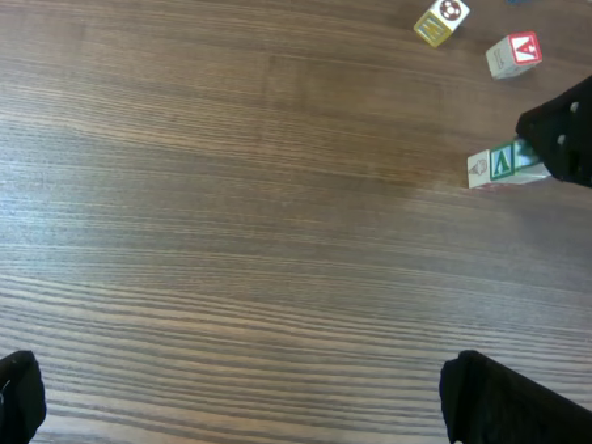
Horizontally, the cube at (515, 54) is offset from the gripper to the right.
In the pointing direction, the distance still to close between the jaws and the cube at (515, 54) is 0.350 m.
For the jaws to point directly at the cube at (515, 54), the camera frame direction is up.
